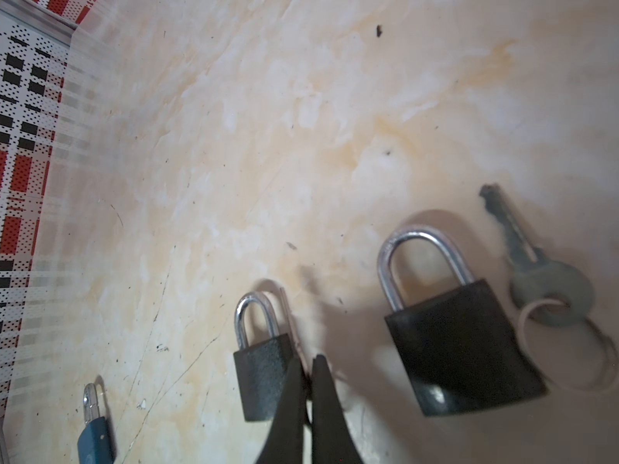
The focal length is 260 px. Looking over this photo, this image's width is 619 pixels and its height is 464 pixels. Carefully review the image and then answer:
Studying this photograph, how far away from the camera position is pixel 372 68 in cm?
11.0

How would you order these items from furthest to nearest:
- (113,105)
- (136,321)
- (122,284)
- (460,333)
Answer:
(113,105)
(122,284)
(136,321)
(460,333)

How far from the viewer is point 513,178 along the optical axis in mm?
79

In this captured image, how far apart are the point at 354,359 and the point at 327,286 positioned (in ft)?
0.091

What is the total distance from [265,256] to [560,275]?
4.28 inches

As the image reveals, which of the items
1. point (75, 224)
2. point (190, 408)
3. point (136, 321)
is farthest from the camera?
point (75, 224)

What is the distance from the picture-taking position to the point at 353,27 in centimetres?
11.8

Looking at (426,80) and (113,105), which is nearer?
(426,80)

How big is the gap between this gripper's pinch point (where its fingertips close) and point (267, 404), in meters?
0.027

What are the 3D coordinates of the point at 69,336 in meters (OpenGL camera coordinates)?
(-0.285, -0.116, -0.304)

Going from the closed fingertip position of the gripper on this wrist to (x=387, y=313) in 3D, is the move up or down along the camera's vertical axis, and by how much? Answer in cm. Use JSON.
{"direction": "up", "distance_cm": 2.1}

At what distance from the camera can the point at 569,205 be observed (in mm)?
72

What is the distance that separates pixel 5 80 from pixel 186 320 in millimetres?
673

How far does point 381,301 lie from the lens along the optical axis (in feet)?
0.321

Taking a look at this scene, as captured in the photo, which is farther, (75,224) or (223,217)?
(75,224)

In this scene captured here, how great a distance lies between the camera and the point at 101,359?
24.2cm

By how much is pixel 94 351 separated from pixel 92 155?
23.0 centimetres

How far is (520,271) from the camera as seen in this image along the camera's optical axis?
7.5cm

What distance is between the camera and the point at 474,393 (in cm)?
7.0

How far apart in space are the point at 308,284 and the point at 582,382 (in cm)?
8.5

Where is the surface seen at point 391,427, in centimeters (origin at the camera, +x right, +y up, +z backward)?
(2.8, -6.3, -9.2)

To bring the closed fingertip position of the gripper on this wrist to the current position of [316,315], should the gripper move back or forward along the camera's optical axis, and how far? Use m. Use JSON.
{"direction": "forward", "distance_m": 0.018}

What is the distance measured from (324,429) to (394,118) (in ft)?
0.324

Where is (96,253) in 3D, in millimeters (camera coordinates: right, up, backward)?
(-234, -22, -280)

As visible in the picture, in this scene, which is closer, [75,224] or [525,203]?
[525,203]

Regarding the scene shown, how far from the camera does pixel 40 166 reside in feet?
1.716

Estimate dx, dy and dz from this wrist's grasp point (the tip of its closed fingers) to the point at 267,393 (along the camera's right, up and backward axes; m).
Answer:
(-0.014, -0.014, -0.014)
